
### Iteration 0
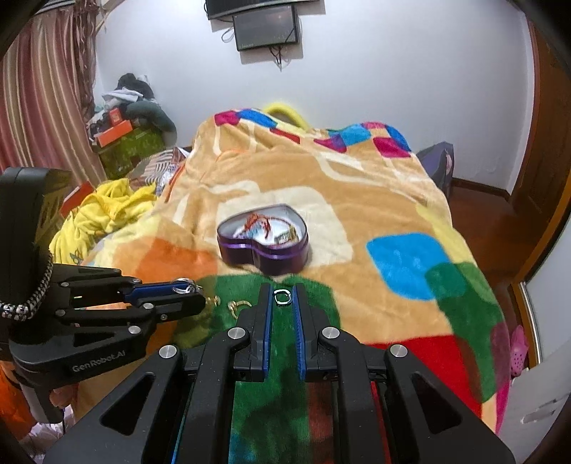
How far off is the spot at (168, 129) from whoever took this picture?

about 1494 millimeters

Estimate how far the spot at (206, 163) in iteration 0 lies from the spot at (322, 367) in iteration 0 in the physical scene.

about 625 millimeters


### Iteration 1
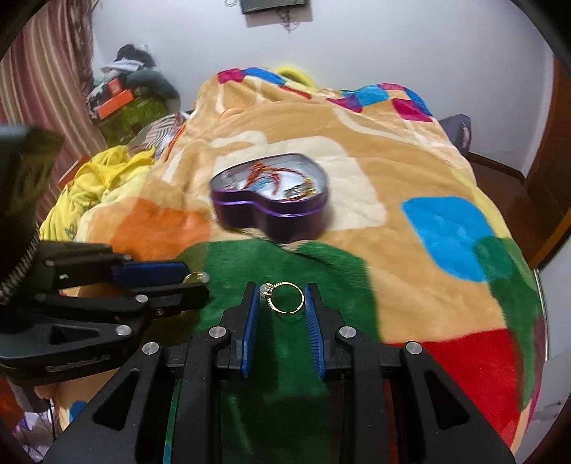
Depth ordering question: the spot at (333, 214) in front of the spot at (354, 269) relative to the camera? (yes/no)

no

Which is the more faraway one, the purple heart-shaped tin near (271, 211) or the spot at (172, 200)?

the spot at (172, 200)

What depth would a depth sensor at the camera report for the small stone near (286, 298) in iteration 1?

about 131 millimeters

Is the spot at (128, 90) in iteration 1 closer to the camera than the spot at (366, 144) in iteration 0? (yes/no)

no


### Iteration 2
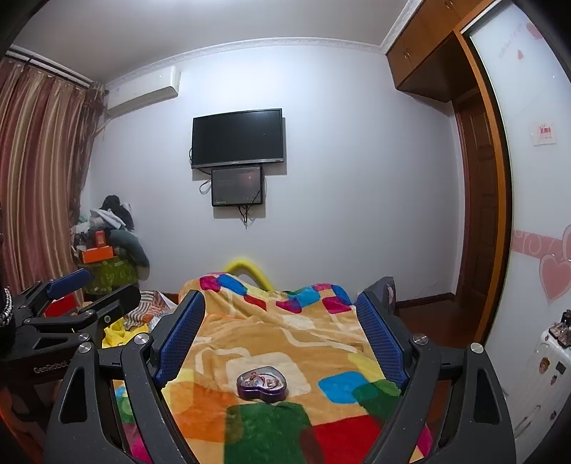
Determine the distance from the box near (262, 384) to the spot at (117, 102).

about 2448 millimeters

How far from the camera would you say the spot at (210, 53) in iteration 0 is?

about 1071 millimeters

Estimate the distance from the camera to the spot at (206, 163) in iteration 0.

about 589 millimeters

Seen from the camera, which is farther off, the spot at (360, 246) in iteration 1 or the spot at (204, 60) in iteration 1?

the spot at (204, 60) in iteration 1

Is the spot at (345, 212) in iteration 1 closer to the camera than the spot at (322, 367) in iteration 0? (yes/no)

no

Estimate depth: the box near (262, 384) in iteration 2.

about 373 millimeters

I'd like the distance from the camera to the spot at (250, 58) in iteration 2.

about 1470 millimeters

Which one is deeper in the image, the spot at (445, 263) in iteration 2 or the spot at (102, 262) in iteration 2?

the spot at (445, 263) in iteration 2

